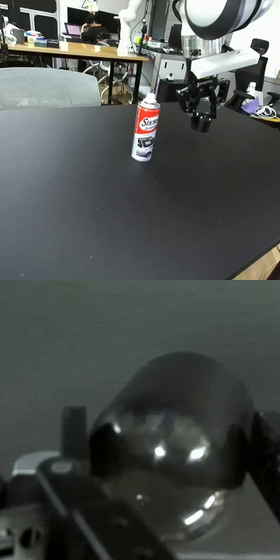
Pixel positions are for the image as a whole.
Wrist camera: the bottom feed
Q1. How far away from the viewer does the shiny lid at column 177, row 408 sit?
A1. ~17.1 cm

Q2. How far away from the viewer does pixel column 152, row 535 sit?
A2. ~9.6 cm

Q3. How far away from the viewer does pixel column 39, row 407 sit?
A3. ~28.6 cm

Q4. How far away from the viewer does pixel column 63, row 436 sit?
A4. ~14.4 cm

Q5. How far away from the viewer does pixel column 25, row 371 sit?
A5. ~27.9 cm

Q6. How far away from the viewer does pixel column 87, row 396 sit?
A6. ~27.7 cm

